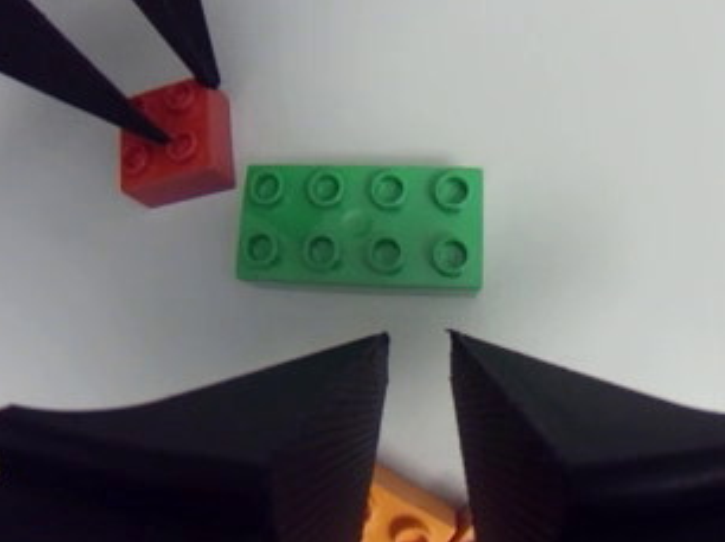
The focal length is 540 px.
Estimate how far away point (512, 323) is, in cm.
14.6
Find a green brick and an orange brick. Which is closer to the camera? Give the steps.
Green brick: pixel (361, 221), depth: about 13.5 cm
Orange brick: pixel (411, 540), depth: about 11.5 cm
Comparison: 11.5 < 13.5
Closer to the camera: orange brick
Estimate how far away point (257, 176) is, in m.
0.136
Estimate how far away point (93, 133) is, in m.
0.166
